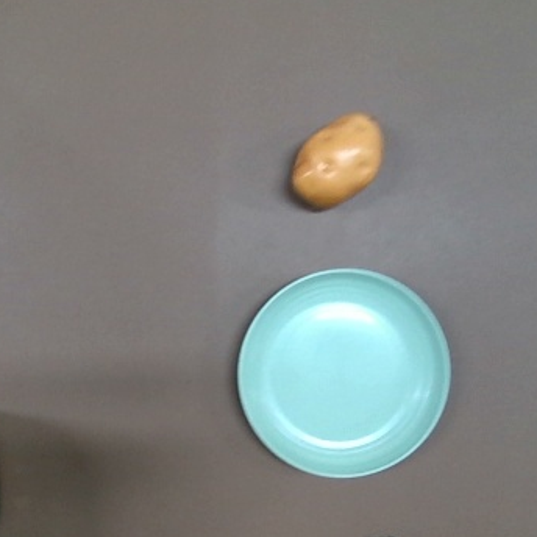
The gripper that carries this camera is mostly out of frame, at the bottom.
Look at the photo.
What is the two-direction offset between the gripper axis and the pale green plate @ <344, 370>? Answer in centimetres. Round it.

Right 11 centimeters / down 4 centimeters.

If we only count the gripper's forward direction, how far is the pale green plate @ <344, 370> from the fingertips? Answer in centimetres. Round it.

43 centimeters.

